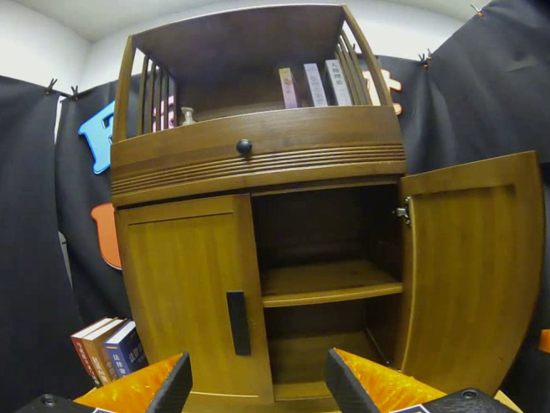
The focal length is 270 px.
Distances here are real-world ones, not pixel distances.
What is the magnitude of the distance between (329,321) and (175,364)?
0.811 metres

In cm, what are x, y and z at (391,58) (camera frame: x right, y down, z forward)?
(56.7, -84.0, 103.9)

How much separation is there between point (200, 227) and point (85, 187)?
841 mm

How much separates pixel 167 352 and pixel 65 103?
4.408 feet

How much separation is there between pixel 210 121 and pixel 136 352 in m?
0.630

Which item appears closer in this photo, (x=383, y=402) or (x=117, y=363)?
(x=383, y=402)

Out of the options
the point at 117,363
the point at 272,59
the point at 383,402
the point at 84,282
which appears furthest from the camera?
the point at 84,282

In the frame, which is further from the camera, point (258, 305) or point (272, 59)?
point (272, 59)

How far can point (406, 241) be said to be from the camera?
443 millimetres

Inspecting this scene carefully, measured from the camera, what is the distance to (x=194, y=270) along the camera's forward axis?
45.6 centimetres

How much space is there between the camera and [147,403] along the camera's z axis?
72 mm

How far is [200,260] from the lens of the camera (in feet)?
1.498

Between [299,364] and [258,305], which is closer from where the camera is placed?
[258,305]

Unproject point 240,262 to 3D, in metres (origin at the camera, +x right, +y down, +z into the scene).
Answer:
(-0.060, 0.110, 0.454)

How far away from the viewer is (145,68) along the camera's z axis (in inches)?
23.67

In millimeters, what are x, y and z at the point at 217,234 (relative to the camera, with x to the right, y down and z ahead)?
(-100, 55, 457)

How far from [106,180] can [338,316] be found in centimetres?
106.6

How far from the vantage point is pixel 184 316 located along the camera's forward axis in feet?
1.490

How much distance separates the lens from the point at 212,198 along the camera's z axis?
46.0 centimetres

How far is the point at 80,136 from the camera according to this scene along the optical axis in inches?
37.57

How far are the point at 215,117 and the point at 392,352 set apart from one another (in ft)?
3.077

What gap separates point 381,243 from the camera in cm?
59.9

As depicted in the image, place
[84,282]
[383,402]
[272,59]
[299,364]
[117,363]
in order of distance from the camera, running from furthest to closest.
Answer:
[84,282] → [272,59] → [299,364] → [117,363] → [383,402]
